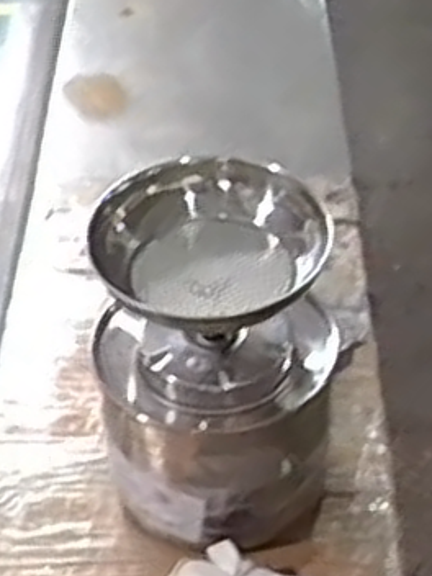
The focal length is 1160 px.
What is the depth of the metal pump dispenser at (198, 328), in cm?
65.8
